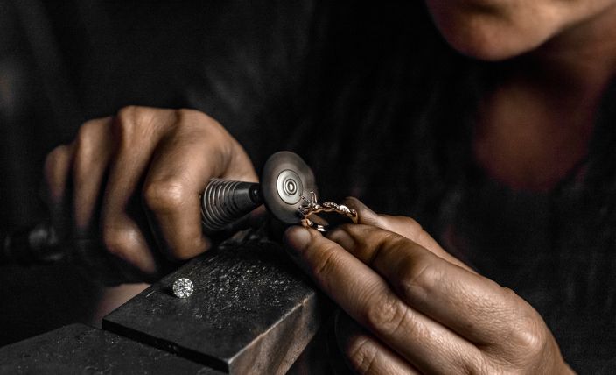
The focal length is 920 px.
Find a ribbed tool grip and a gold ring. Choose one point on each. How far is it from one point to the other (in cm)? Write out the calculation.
Ribbed tool grip: pixel (227, 202), depth: about 32.8 cm
Gold ring: pixel (323, 208), depth: about 31.7 cm
Gap in the image plane: about 3.4 cm
Depth gap = 32.8 - 31.7 = 1.1 cm
Straight-line distance = sqrt(gap in the image plane^2 + depth gap^2) = sqrt(3.4^2 + 1.1^2) = 3.6 cm
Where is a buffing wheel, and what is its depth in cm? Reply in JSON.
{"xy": [286, 186], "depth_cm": 31.3}
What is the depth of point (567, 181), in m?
0.452
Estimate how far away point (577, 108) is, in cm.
45.3
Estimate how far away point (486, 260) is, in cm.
46.3
